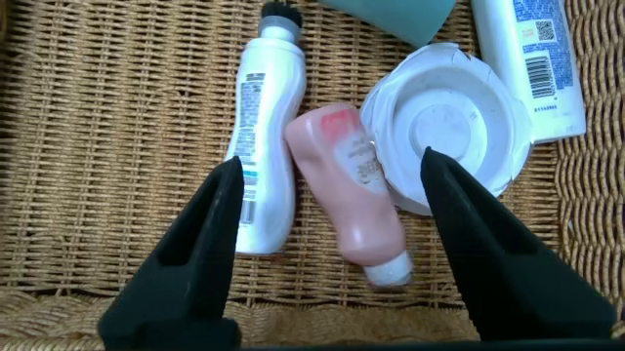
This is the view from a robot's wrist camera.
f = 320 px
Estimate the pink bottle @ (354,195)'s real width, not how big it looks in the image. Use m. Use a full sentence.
Measured across, the pink bottle @ (354,195) comes to 0.038m.
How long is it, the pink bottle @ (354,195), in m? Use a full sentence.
End to end, the pink bottle @ (354,195) spans about 0.109m.
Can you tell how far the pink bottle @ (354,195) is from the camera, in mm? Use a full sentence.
Along the camera's viewing axis, the pink bottle @ (354,195) is 173mm out.
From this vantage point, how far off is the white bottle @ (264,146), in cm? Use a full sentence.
Along the camera's viewing axis, the white bottle @ (264,146) is 17.5cm out.
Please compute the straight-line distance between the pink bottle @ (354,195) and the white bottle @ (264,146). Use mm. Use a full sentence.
Between the pink bottle @ (354,195) and the white bottle @ (264,146), the distance is 56mm.
